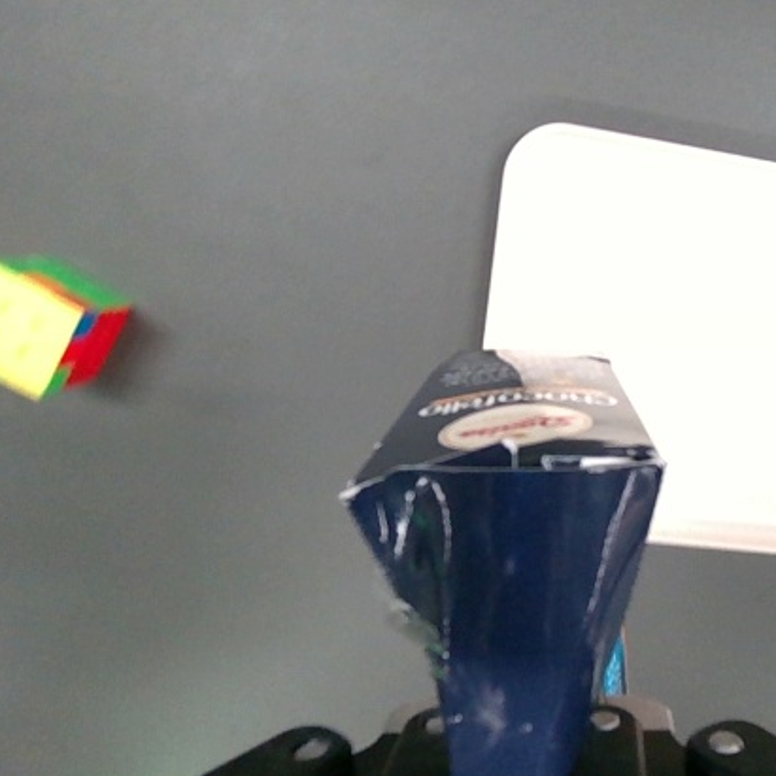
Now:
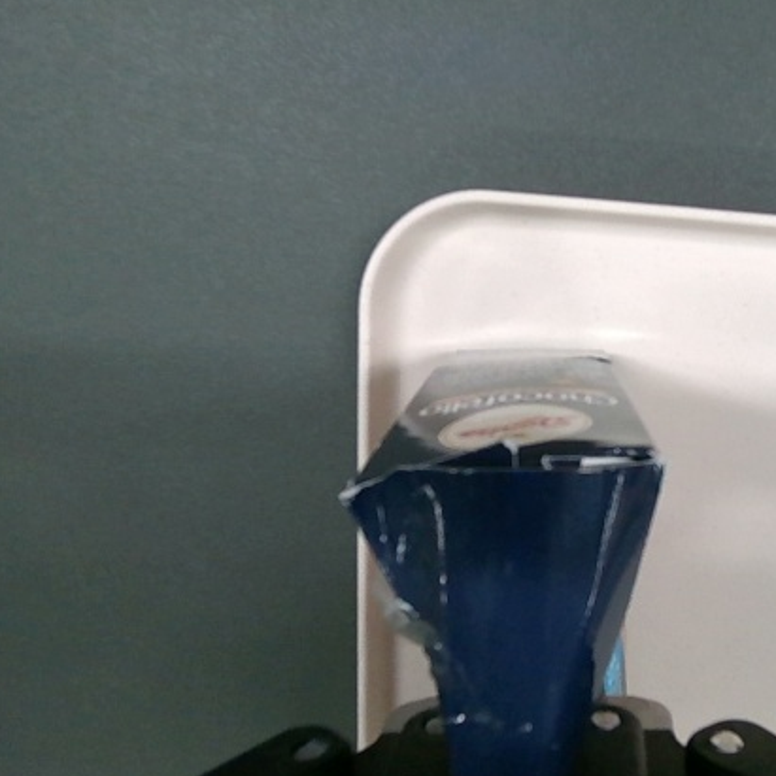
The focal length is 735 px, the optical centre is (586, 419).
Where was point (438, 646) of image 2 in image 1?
on the gripper
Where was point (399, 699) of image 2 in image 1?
hidden
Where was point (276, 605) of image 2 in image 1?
hidden
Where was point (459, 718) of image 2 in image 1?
on the gripper
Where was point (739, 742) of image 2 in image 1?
on the gripper
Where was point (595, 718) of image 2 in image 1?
on the gripper
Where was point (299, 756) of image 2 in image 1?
on the gripper
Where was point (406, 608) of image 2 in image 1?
on the gripper
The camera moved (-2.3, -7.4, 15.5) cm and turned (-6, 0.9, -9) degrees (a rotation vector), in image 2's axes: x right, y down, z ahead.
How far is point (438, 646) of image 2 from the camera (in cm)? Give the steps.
Same point in image 1: it moves with the camera, so can't triangulate
Depth: about 9.9 cm
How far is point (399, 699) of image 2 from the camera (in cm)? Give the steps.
Same point in image 1: hidden, so can't triangulate
Depth: about 22.9 cm
